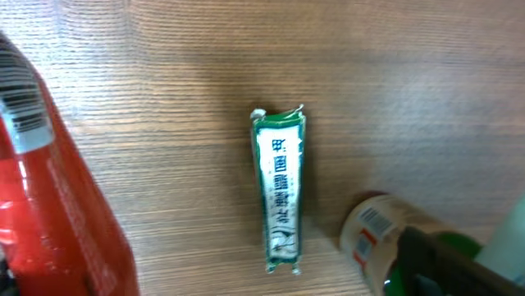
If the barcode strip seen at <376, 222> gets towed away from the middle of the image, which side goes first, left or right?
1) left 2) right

2

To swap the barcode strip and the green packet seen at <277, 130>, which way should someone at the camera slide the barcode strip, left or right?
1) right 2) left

2

